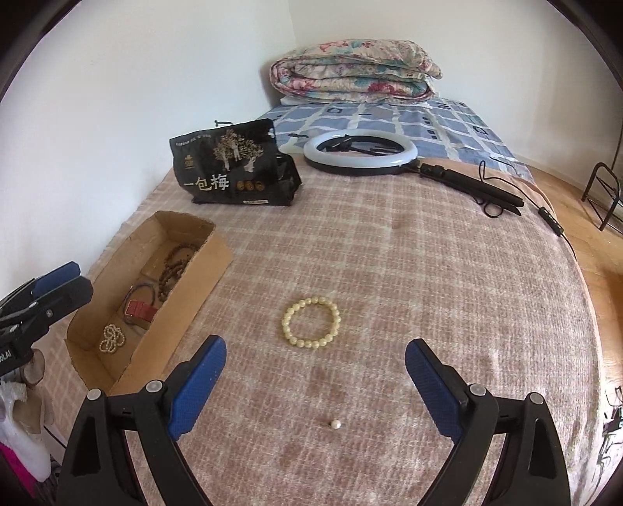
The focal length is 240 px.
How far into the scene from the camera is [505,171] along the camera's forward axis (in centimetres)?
42.7

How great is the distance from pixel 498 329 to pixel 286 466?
258 millimetres

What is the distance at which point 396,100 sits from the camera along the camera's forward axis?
0.803 meters

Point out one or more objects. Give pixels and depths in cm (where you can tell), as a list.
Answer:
- cream beaded bracelet (312, 322)
- ring light (360, 152)
- blue checked sheet (389, 117): 70.3 cm
- open cardboard box (187, 280): 23.8 cm
- single loose pearl bead (335, 424): 17.8 cm
- folded floral quilt (354, 72): 75.2 cm

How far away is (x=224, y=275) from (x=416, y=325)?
0.243 meters

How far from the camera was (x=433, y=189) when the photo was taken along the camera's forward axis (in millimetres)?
367

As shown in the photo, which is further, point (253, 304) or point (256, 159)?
point (256, 159)

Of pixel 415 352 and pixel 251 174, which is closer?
pixel 415 352

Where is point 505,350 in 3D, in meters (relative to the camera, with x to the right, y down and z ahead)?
(0.209, 0.087, 0.187)

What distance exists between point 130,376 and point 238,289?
0.555 feet

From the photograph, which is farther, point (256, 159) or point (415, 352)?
point (256, 159)

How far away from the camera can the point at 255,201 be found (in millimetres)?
383

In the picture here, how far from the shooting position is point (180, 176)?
1.277 feet

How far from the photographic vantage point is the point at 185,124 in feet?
1.836

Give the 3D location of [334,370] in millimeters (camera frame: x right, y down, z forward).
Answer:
(20, 94, 212)

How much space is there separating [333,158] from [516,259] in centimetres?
35.5

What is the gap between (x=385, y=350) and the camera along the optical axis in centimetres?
21.5

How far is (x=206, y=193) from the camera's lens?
40.2cm
